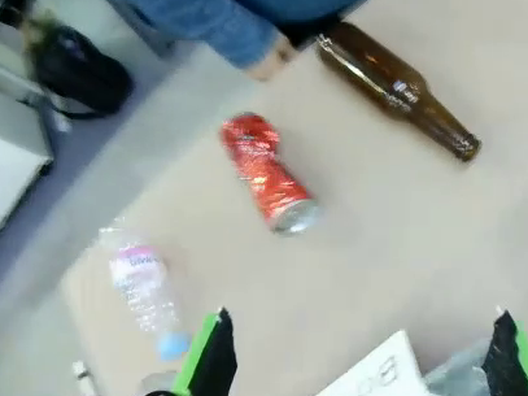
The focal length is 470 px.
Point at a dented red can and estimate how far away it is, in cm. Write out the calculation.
Location: (265, 170)
Edge pixels: (237, 116), (300, 231)
Size in the image = √((300 - 237)² + (231 - 116)²) = 131 px
Real size ≈ 13.7 cm
Distance from the camera = focal length × real size / size in the image = 470 × 13.7 / 131 = 49.2 cm
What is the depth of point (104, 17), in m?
2.120
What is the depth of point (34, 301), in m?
1.905
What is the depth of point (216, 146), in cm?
53.8
